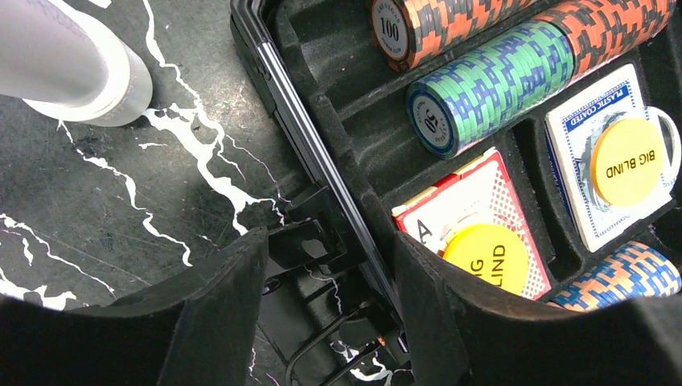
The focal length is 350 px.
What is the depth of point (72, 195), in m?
0.152
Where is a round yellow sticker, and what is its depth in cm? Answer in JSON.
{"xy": [628, 156], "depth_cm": 18.4}
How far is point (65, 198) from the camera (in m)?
0.151
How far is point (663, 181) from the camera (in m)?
0.205
